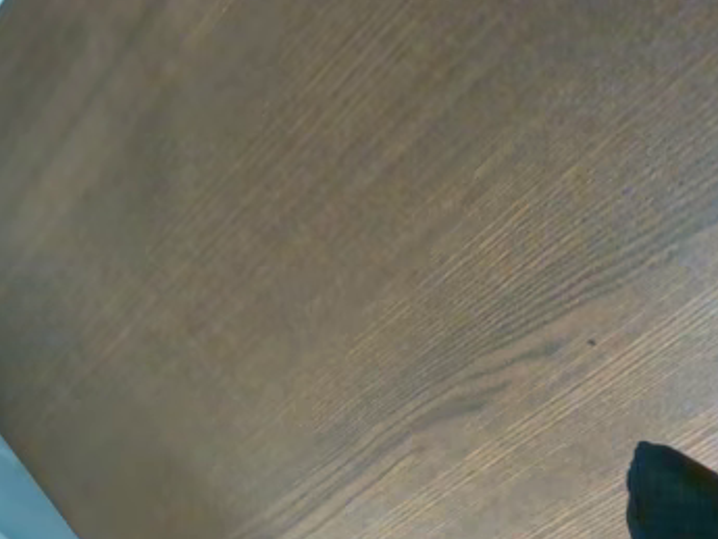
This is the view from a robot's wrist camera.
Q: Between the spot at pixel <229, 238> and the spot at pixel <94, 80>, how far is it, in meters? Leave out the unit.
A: 0.149
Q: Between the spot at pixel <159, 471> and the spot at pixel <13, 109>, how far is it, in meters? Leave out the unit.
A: 0.281
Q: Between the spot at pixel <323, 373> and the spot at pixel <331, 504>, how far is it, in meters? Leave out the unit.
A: 0.082
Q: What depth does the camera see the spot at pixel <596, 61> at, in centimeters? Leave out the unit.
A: 35.0
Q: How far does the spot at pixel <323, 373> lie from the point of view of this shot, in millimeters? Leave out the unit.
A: 413
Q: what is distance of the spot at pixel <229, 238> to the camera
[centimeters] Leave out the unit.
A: 42.1
